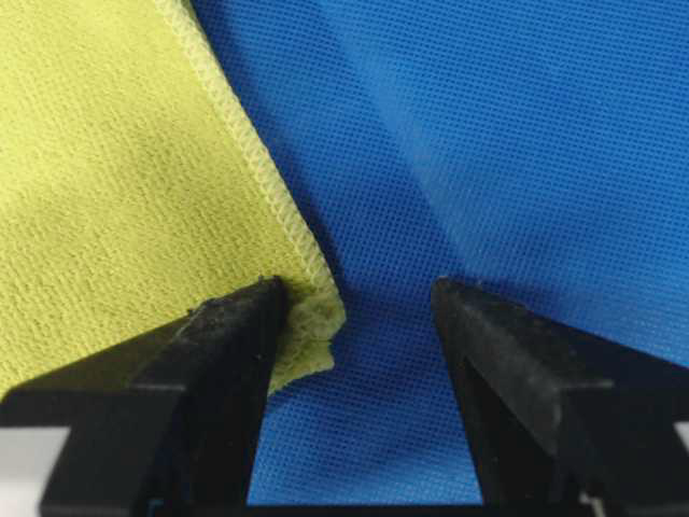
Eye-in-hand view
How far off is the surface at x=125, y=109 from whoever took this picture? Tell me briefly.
I'd estimate 6.1 inches.

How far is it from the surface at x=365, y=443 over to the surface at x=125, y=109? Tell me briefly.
approx 3.6 inches

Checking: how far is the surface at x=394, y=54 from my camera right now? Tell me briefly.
That's 6.4 inches.

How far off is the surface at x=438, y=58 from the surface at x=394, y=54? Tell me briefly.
My estimate is 0.4 inches.

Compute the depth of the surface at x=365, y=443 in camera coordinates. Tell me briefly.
It's 6.3 inches away.

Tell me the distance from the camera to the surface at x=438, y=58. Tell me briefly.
Close to 6.4 inches.

